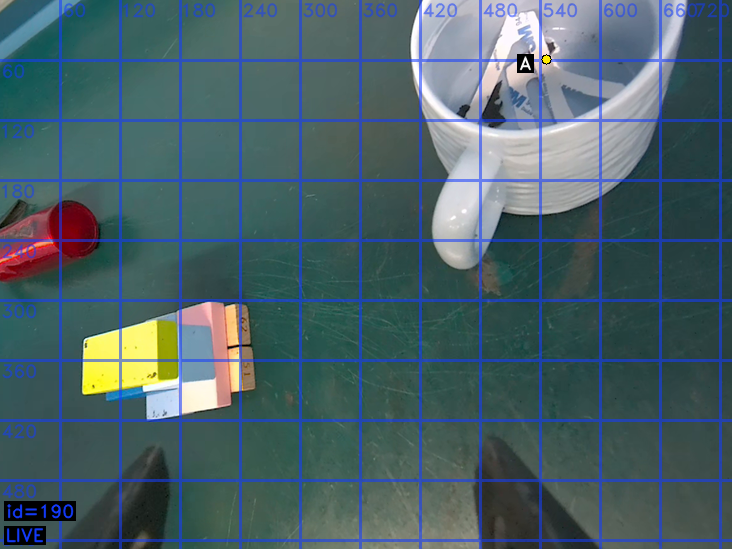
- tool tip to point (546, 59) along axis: 16.9 cm
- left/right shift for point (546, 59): right 12.5 cm
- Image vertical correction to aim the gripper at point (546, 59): up
